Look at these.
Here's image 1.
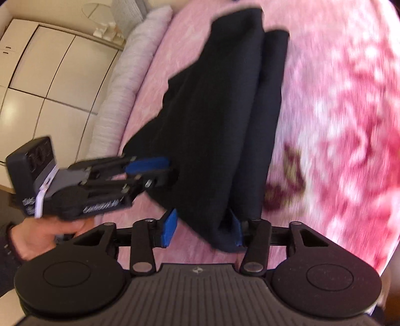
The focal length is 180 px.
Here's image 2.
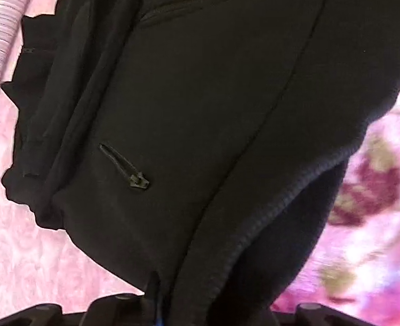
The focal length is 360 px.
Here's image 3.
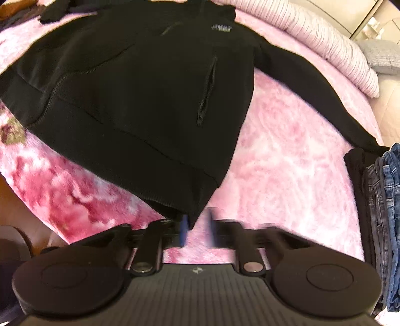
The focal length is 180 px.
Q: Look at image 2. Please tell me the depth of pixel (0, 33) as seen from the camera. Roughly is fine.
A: 29 inches
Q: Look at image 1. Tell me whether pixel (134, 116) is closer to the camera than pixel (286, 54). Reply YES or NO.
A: NO
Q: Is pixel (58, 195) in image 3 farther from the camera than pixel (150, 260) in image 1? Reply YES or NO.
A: YES
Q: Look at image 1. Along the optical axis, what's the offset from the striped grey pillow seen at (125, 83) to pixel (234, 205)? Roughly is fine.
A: -24 inches
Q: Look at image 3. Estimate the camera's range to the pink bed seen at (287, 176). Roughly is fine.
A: 10 inches
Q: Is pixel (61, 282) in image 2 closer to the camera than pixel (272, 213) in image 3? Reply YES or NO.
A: NO
